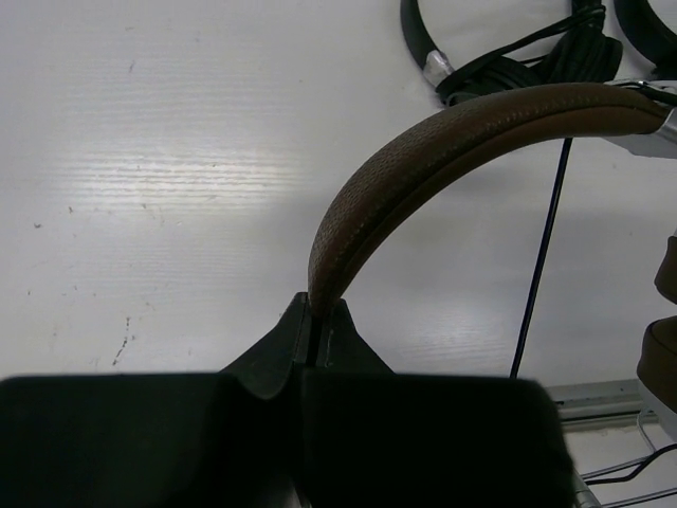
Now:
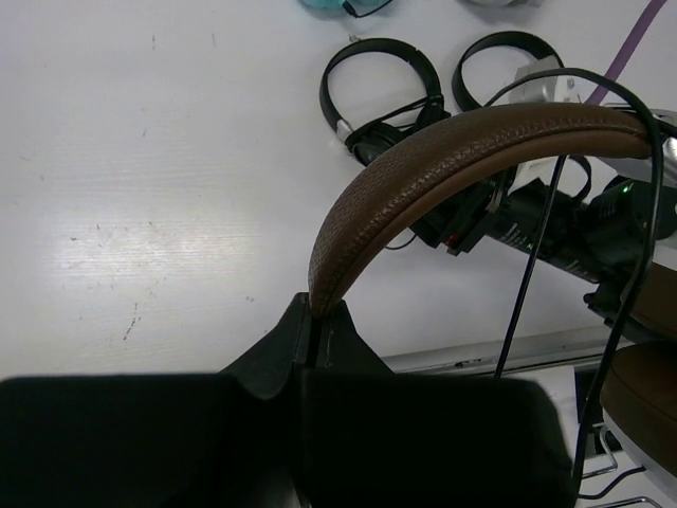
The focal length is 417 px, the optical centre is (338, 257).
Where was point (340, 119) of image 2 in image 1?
[433, 49]
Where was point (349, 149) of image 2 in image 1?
[442, 99]
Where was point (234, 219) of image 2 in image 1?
[263, 202]
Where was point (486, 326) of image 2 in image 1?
[609, 362]
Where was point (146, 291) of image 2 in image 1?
[141, 301]
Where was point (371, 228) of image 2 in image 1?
moved
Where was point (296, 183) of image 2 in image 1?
[357, 149]
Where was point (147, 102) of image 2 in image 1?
[135, 16]
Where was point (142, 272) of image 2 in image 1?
[134, 275]
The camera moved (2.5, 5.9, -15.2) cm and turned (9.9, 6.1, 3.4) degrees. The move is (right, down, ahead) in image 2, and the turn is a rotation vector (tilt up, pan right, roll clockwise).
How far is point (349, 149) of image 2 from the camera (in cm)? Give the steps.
Same point in image 1: (442, 99)
Lens distortion: small
Without the rotation = (442, 99) rotated by (-9.9, -6.1, -3.4) degrees = (385, 175)
Parallax in x = 385 - 349 = 36 px
Pixels from centre = 385 - 338 = 47 px
Depth = (focal length · move right - pixels from centre · move ahead) / parallax = (417 · 2.5 - 47 · (-15.2)) / 36 = (1042.5 - (-714.4)) / 36 = 1756.9 / 36 = 48.8 cm
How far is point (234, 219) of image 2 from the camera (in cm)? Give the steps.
Same point in image 1: (263, 202)
Lens distortion: small
Without the rotation = (263, 202) rotated by (-9.9, -6.1, -3.4) degrees = (216, 280)
Parallax in y = 280 - 219 = 61 px
Pixels from centre = 280 - 257 = 23 px
Depth = (focal length · move down - pixels from centre · move ahead) / parallax = (417 · 5.9 - 23 · (-15.2)) / 61 = (2460.3 - (-349.6)) / 61 = 2809.9 / 61 = 46.1 cm
